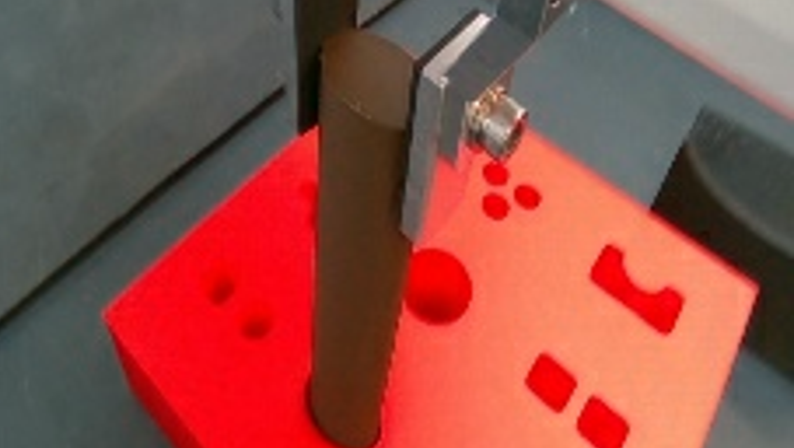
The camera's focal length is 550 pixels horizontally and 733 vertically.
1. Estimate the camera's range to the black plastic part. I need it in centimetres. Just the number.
36.6
